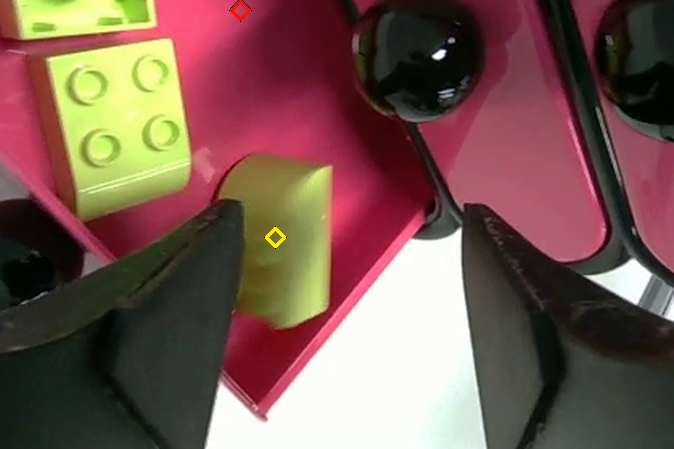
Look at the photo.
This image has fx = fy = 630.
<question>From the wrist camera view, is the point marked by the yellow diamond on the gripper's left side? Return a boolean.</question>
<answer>True</answer>
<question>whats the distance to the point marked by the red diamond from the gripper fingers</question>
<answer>It's 3.4 inches.</answer>
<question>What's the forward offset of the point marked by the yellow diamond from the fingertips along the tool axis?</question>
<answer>0.3 inches ahead.</answer>
